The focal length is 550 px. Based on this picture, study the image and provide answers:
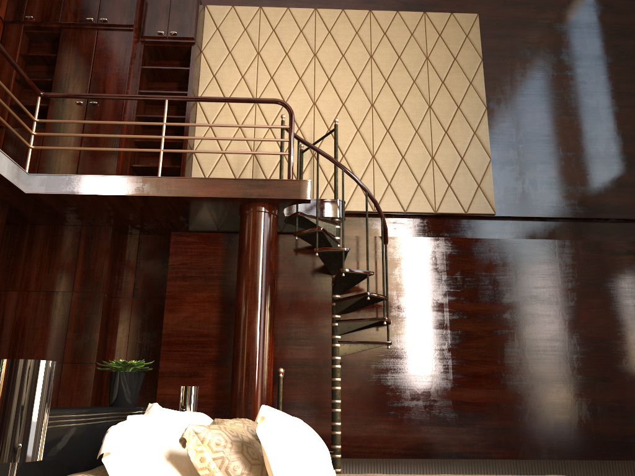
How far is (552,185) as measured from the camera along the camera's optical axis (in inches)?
219

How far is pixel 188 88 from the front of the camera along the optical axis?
5.42 metres

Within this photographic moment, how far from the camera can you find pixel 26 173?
423 centimetres

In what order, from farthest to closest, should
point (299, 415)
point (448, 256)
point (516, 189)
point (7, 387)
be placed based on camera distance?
point (516, 189) > point (448, 256) > point (299, 415) > point (7, 387)

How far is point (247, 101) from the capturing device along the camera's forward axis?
14.9 feet

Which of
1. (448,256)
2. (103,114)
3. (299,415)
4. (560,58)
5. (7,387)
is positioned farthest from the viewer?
(560,58)

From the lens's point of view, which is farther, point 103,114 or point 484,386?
point 103,114

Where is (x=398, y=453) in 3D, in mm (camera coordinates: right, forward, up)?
(623, 4234, -1659)

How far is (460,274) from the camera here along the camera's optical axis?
4.66 meters

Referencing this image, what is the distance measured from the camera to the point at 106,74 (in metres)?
5.23

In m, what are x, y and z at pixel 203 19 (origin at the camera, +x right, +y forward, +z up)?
(-1.23, 5.91, 2.35)

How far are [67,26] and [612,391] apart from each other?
589 centimetres

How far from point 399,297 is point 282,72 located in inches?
109

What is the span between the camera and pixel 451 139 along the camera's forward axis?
5.64m

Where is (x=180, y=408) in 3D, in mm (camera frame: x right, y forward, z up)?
(-682, 2730, -848)

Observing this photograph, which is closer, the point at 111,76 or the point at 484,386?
the point at 484,386

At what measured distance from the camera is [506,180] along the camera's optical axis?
18.3ft

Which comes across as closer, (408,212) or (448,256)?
(448,256)

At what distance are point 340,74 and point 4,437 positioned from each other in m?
5.33

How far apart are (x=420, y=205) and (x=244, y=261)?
6.67 feet

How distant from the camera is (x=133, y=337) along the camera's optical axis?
4957 mm

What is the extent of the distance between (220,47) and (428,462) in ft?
15.0

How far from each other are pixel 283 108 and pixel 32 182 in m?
2.51
